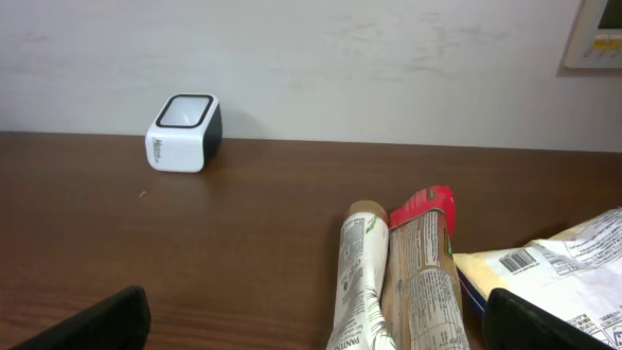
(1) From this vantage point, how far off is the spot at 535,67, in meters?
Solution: The depth is 0.533 m.
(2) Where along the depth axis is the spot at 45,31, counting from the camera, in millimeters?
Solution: Around 595 mm.
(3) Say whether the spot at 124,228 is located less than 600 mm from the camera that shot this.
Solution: Yes.
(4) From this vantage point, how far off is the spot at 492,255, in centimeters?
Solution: It's 28.8 cm away.
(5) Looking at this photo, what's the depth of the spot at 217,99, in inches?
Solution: The spot at 217,99 sits about 24.4 in away.
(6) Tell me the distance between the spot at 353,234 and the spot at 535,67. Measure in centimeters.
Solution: About 44.4 cm apart.
